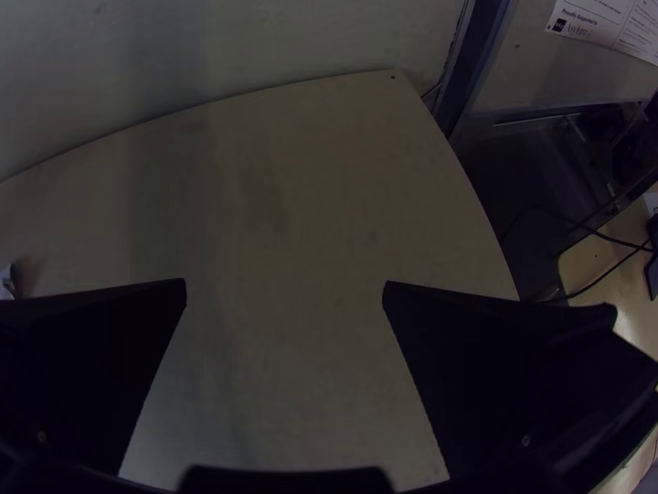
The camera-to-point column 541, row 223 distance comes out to 1.318 meters.
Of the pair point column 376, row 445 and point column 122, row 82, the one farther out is point column 122, row 82.
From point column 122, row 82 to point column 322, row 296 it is 0.370 meters.
